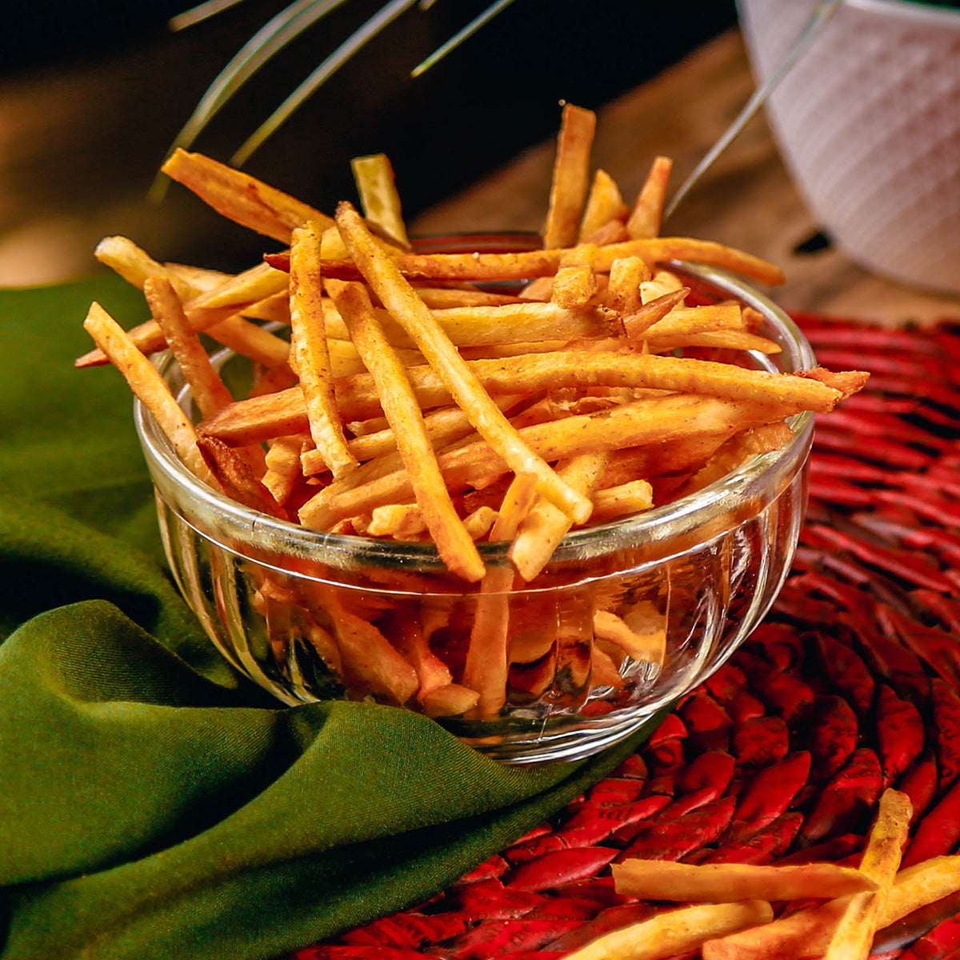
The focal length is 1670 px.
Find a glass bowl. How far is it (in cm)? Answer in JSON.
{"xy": [552, 614], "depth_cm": 30.7}
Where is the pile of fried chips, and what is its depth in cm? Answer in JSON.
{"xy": [458, 399], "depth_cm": 29.3}
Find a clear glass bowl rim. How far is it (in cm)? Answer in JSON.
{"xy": [494, 554], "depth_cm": 29.2}
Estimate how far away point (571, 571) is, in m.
0.300
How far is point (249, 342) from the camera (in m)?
0.357
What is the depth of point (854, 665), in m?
0.381
